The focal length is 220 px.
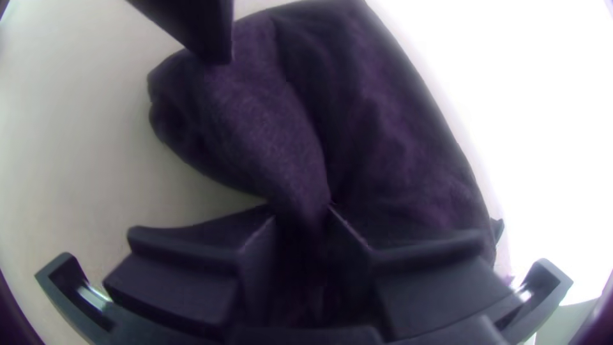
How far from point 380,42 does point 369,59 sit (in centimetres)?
1.9

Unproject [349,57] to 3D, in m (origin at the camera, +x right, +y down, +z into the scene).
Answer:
(0.023, -0.049, 0.113)

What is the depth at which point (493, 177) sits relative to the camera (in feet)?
0.771

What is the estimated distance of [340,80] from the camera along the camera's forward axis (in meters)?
0.110

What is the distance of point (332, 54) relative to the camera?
0.370ft

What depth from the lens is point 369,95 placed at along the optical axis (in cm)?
10.9

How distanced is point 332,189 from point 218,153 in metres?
0.055

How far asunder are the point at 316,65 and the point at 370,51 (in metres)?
0.036

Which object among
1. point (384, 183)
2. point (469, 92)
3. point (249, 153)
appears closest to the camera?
point (249, 153)

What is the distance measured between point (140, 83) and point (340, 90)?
110mm

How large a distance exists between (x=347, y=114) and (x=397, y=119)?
0.029m

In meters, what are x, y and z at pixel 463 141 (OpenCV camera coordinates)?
(0.181, -0.006, 0.207)

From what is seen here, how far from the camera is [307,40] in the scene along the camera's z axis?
114 mm

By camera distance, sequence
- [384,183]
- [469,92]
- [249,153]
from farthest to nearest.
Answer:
1. [469,92]
2. [384,183]
3. [249,153]

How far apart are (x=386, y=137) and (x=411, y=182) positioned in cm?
2.7

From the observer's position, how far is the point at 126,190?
0.078 meters

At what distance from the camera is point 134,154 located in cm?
8.3

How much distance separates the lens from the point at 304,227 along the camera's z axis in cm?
8.5

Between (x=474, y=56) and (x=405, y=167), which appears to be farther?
(x=474, y=56)

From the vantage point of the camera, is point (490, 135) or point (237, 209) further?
point (490, 135)

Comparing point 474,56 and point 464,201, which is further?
point 474,56

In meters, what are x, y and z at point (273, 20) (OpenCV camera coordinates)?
(-0.020, -0.076, 0.116)

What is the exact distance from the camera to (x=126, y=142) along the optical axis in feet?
0.270
